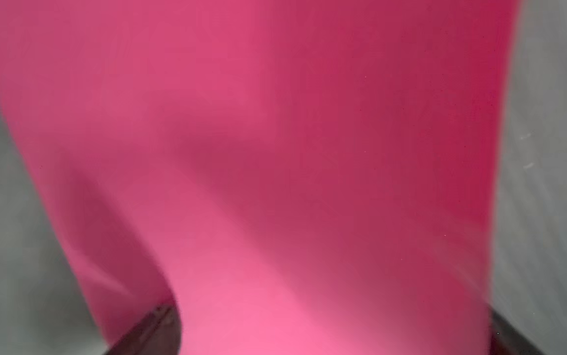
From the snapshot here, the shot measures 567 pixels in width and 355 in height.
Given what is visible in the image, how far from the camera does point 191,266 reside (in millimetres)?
97

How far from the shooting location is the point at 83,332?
97 millimetres

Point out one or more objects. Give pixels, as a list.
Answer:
- sheet (268, 58)

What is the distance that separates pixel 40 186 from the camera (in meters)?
0.081

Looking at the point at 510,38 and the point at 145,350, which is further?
the point at 510,38

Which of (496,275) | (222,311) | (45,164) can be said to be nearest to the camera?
(45,164)

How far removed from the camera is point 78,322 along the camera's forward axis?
96 millimetres

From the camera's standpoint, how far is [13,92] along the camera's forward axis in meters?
0.073

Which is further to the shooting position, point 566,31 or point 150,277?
point 566,31

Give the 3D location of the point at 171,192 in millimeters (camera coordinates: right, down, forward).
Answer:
(-28, 3, 88)

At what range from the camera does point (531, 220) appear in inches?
6.05

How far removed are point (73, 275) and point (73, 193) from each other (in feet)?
0.070

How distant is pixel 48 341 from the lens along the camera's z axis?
95mm

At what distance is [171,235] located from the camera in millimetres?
92

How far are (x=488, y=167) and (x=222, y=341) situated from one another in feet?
0.381

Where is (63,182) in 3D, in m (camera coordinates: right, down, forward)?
(-0.050, 0.000, 0.081)

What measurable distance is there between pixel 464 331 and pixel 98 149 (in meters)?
0.172

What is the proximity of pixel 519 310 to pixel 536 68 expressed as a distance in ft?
0.406
